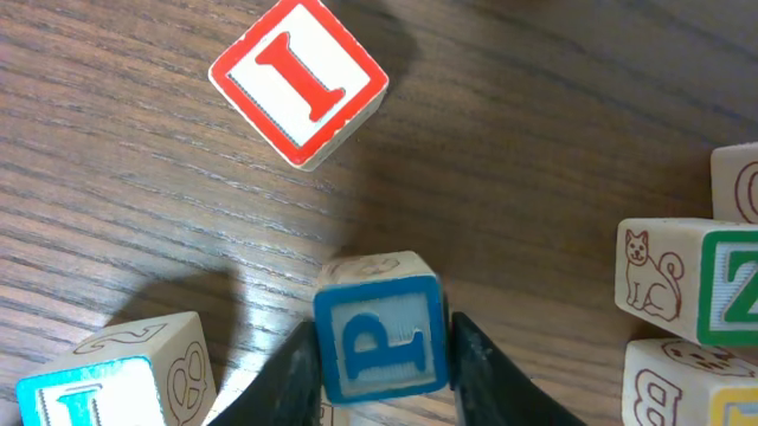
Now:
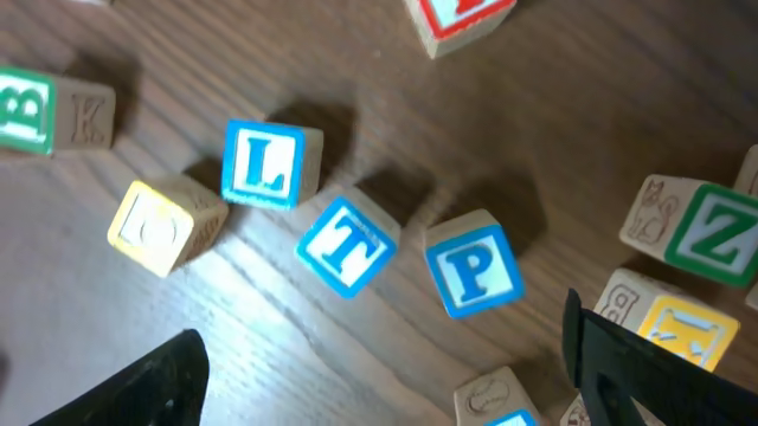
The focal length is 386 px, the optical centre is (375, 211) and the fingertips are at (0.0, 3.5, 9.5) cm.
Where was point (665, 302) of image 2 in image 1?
[722, 395]
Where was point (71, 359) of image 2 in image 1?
out of view
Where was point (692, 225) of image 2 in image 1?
[714, 288]
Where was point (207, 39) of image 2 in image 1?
out of view
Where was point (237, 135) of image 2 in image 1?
[42, 397]
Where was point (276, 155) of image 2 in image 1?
[121, 403]
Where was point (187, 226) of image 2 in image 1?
out of view
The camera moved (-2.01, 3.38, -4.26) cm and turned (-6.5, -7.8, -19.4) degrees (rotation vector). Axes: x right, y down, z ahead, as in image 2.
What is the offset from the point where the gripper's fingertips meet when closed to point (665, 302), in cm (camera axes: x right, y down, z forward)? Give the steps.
Match in image 1: (722, 395)
Lens distortion: small
Corrected for the turn = (722, 395) rotated by (6.5, 7.8, 19.4) degrees = (717, 481)
Parallax in y = 481 − 302 = 179 px
Pixels from centre = 481 − 211 = 270 px
Depth = (focal length × move down − pixels from centre × move ahead) / parallax = (386 × 3.38 − 270 × (-4.26)) / 179 = (1304.68 − (-1150.2)) / 179 = 2454.88 / 179 = 13.7 cm
Right of the camera = (x − centre x) × depth / focal length = (665 − 375) × 13.7 / 386 = 10.3 cm
Down from the camera = (y − centre y) × depth / focal length = (302 − 211) × 13.7 / 386 = 3.2 cm
From the fingertips = (right, down, depth) − fingertips = (10.3, 3.2, 13.7) − (0.0, 3.5, 9.5) = (10.3, -0.3, 4.2) cm
Is that point where the fingertips would close? no
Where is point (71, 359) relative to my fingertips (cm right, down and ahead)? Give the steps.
Match in image 1: out of view, so can't triangulate
Estimated depth ≈ 20.5 cm
Right of the camera ≈ -16.4 cm
Down from the camera ≈ 8.0 cm
From the fingertips = (right, down, depth) − fingertips = (-16.4, 8.0, 20.5) − (0.0, 3.5, 9.5) = (-16.4, 4.5, 11.0) cm
Is that point where the fingertips would close? no
